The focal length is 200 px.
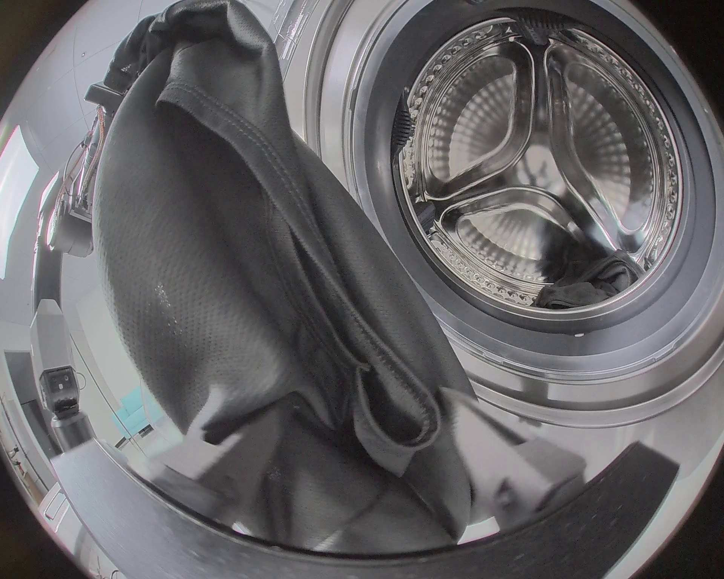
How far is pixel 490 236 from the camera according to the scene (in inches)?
15.70

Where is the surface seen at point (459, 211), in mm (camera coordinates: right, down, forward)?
(220, -179, 406)

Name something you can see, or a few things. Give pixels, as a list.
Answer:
- drum (544, 167)
- garment (226, 264)

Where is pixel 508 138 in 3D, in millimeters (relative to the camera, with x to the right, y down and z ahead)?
(256, -265, 242)

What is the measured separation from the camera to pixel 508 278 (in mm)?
397

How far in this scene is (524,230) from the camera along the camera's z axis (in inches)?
13.54

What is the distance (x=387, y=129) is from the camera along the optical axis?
0.550ft

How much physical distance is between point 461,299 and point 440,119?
1.307 ft

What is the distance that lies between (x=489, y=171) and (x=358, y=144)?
29.8 cm

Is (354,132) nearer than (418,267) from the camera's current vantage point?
Yes

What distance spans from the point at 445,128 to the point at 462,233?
0.809ft

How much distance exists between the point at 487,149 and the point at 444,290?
1.003 ft

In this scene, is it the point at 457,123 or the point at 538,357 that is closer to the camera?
the point at 538,357

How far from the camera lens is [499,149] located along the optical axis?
0.266 m

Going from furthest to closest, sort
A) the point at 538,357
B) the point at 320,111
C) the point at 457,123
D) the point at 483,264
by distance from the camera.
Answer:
the point at 483,264 → the point at 457,123 → the point at 320,111 → the point at 538,357

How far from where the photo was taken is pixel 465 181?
35.5cm

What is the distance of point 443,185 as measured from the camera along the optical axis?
40.2cm

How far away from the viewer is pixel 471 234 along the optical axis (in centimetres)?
42.5
